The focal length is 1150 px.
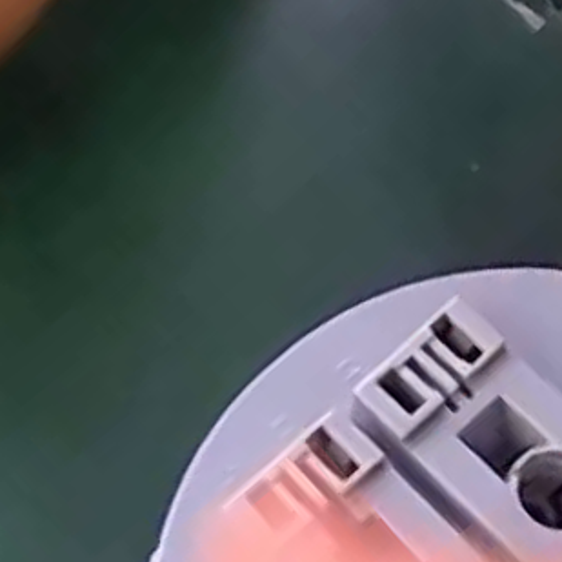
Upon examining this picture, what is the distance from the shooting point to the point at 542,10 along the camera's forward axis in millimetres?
214

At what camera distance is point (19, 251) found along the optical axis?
19.3 centimetres

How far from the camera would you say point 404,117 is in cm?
20.4

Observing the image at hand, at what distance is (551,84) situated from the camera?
0.21m

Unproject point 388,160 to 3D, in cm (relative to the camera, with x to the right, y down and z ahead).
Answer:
(1.8, -2.1, 20.0)

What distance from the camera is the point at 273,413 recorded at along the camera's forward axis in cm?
16.4

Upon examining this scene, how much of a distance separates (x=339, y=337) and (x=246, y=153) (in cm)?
4.6

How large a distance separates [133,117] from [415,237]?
0.182 ft

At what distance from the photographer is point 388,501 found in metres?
0.15

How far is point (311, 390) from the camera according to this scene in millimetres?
166

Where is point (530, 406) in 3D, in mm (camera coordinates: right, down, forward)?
(34, 17, 158)

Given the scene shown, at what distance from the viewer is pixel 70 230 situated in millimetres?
195

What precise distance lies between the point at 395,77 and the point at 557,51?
29 mm

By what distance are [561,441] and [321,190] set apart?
64mm

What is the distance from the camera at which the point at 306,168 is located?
0.655 feet

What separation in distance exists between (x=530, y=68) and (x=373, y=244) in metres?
0.05

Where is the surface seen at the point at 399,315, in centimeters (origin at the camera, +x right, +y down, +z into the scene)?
(1.7, 0.5, 17.1)
